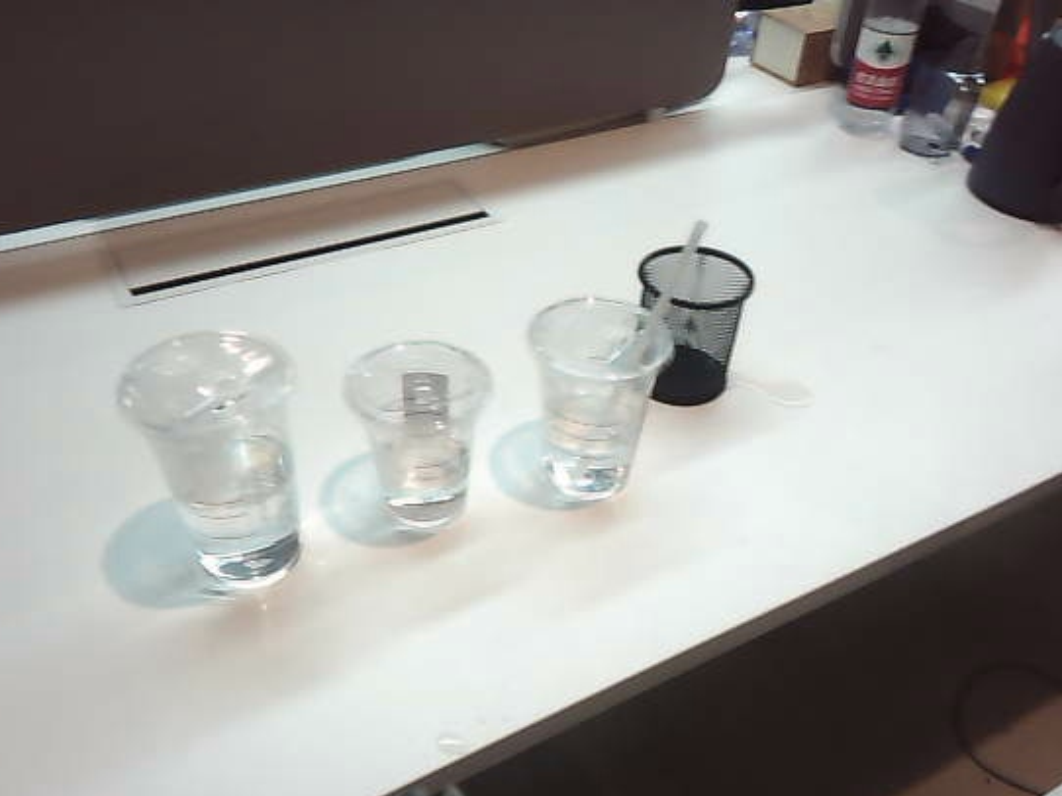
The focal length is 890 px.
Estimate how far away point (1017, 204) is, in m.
1.001
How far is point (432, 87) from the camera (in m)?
0.990
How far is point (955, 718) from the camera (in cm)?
129.3
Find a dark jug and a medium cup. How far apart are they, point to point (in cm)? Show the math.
Dark jug: pixel (1039, 165), depth ~ 96.8 cm
Medium cup: pixel (416, 393), depth ~ 57.8 cm
Difference across the image ~ 69.1 cm
Depth difference = 96.8 - 57.8 = 39.0 cm
Total distance = sqrt(difference across the image**2 + depth difference**2) = sqrt(69.1**2 + 39.0**2) = 79.3 cm
